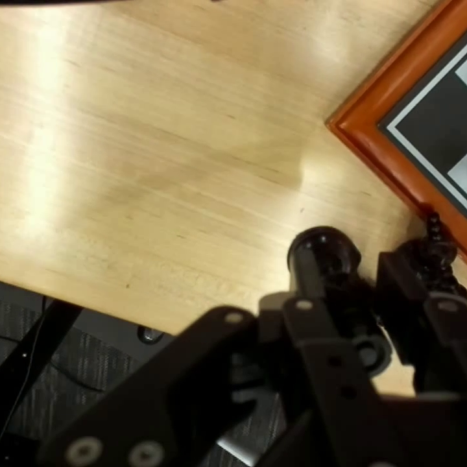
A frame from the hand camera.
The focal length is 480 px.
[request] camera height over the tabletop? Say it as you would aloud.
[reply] two hundred eighty-eight millimetres
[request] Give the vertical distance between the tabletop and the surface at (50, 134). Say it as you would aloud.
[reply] zero millimetres
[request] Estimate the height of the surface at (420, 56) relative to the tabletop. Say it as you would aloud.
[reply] eighteen millimetres
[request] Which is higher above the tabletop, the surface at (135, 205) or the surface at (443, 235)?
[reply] the surface at (443, 235)
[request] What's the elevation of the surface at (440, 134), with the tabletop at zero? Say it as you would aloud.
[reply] nineteen millimetres
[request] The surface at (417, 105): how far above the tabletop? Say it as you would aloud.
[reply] twenty millimetres
